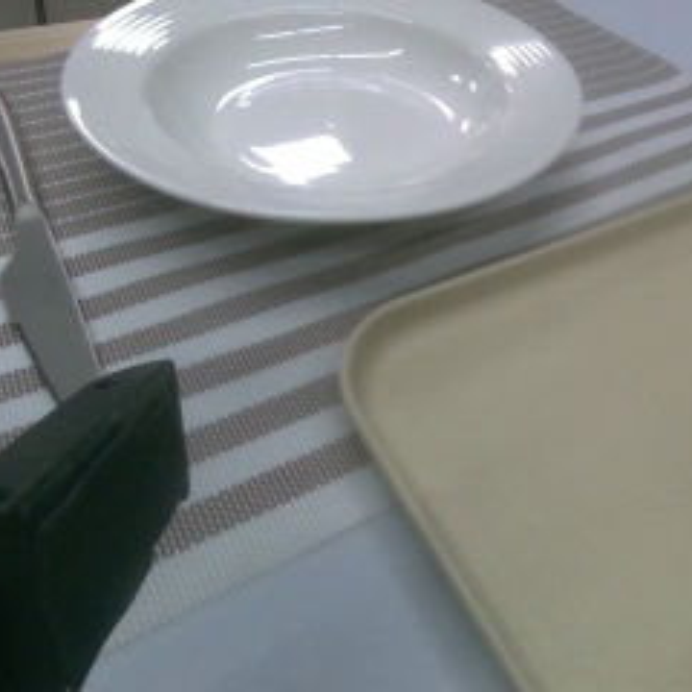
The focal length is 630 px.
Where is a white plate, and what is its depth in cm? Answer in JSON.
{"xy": [344, 111], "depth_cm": 29.1}
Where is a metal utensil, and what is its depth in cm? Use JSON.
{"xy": [38, 292], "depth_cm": 20.7}
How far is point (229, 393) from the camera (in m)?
0.19
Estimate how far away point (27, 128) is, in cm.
27.4
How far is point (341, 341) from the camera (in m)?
0.21
